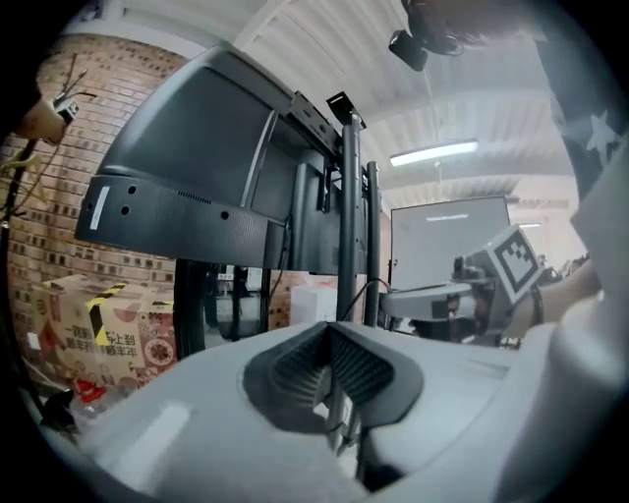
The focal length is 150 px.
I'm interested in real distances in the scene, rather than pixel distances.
I want to know how far the point at 285,310 is from the point at 316,311.
35.5 centimetres
Give me the range from the camera to the point at 218,235.
20.8 centimetres
So how far is the point at 355,185 from the point at 233,148?
30.6 centimetres
The point at 316,311 and the point at 204,161: which one is nearer to the camera?
the point at 204,161
What depth does the camera see the point at 355,185 at?
37.8 centimetres
Estimate the distance between the camera and the point at 285,310.
111.9 centimetres
